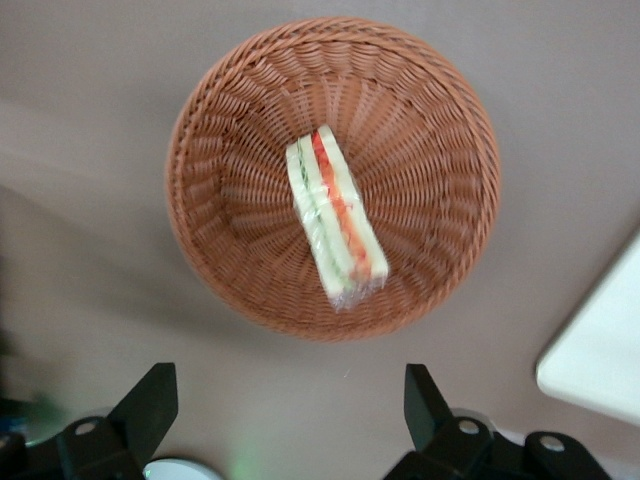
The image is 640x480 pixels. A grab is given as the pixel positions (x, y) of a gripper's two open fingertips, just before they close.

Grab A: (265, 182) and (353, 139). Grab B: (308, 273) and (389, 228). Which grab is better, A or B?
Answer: B

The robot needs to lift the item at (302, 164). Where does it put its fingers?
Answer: [[309, 261], [387, 237]]

